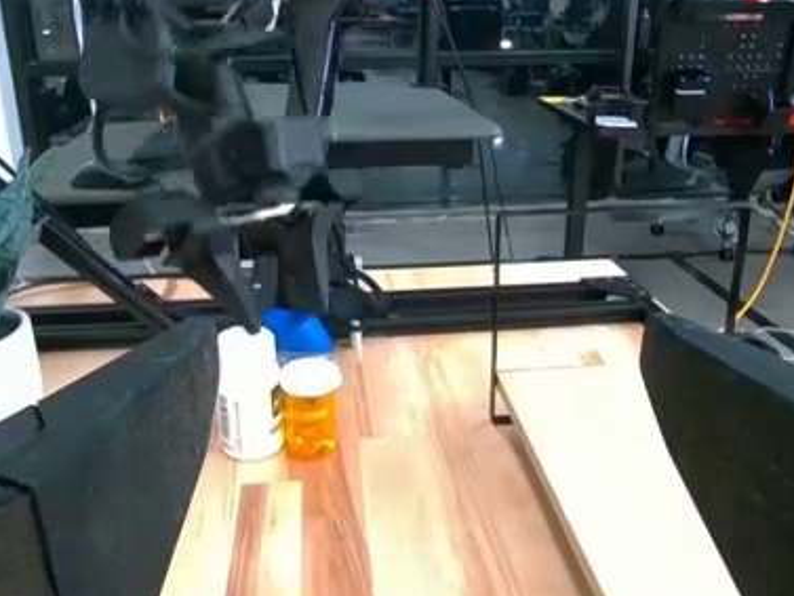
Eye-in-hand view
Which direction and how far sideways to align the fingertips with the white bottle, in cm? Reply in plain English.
The lateral offset of the white bottle from the gripper fingertips is 10.5 centimeters left.
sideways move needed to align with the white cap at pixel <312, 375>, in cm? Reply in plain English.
To be in line with the white cap at pixel <312, 375>, the fingertips should slide 5.9 centimeters left.
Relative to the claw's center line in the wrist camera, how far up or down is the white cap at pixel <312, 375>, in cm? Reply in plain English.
From the hand camera's perspective, the white cap at pixel <312, 375> is offset from the gripper centerline by 23.0 centimeters down.
